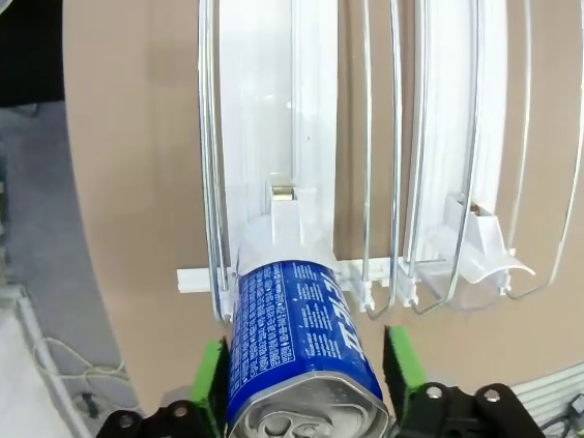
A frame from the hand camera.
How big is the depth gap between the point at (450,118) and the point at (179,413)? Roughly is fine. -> The point at (450,118) is farther by 12 cm.
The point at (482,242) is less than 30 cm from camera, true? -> Yes.
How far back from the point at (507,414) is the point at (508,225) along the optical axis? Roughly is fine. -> Close to 17 cm.
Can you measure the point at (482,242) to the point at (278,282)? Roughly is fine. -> approx 13 cm
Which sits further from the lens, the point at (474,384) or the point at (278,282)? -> That would be the point at (474,384).
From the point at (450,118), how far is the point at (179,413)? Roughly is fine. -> Around 21 cm, point to point.
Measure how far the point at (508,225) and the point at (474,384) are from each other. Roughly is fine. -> I'd say 16 cm.
